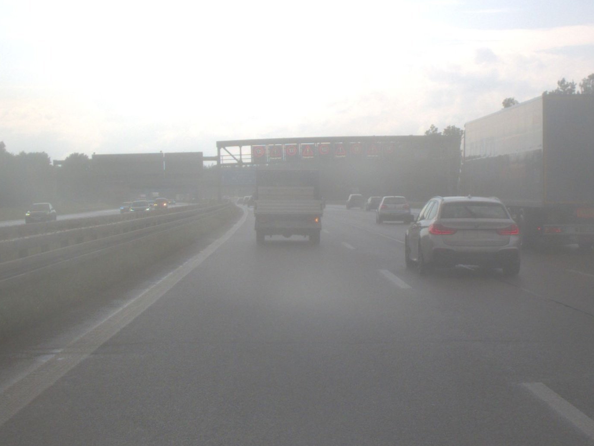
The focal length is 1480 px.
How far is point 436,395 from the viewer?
10.4 meters

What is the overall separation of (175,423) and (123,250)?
20.1 meters

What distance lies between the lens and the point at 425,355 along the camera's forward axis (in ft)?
43.0

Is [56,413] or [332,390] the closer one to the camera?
[56,413]

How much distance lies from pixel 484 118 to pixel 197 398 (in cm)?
2642

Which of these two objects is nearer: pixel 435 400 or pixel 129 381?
pixel 435 400

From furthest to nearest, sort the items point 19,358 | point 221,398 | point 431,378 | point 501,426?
1. point 19,358
2. point 431,378
3. point 221,398
4. point 501,426

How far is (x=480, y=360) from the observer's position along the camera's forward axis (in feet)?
41.7

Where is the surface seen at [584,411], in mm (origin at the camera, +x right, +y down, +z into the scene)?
(1904, 1237, 9791)

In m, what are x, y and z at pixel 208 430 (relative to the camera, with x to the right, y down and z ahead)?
(-0.54, 1.25, 8.98)

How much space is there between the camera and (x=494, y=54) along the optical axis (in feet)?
117

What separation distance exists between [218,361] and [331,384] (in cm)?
173

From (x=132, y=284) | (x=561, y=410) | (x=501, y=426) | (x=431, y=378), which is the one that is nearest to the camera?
(x=501, y=426)

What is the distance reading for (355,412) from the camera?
10.1 meters

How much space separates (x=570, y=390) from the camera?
10644mm

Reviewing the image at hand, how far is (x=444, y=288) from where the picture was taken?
25.3 metres

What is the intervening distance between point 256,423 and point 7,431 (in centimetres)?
152

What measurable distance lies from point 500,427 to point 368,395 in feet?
5.16

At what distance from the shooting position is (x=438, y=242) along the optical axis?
83.7ft

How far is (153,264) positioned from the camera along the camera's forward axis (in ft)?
94.3

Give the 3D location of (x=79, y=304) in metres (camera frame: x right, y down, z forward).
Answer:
(-2.75, 1.02, 18.70)

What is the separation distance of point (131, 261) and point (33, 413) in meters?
17.9

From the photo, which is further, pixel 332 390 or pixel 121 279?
pixel 121 279
